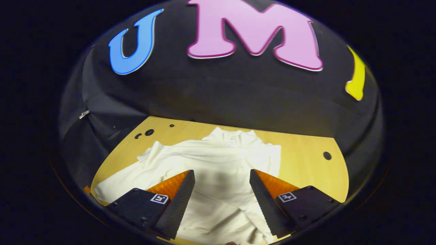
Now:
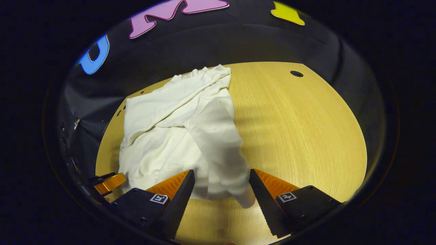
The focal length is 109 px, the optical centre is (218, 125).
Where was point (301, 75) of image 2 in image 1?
[330, 157]
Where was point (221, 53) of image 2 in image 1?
[275, 120]
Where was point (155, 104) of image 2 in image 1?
[198, 167]
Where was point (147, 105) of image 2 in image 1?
[186, 162]
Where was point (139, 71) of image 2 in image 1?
[178, 104]
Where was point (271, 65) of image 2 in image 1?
[310, 140]
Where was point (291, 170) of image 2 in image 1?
out of view
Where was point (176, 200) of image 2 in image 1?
on the gripper
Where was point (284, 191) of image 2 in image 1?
on the gripper
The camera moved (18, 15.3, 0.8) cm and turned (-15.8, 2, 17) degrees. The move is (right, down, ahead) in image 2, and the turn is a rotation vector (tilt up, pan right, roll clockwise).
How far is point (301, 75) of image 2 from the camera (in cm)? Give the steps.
In image 1: (330, 157)
Lens distortion: too large to triangulate
Depth by eye ≈ 31.1 cm
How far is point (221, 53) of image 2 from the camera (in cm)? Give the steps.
In image 1: (275, 120)
Lens distortion: too large to triangulate
Depth by eye ≈ 36.6 cm
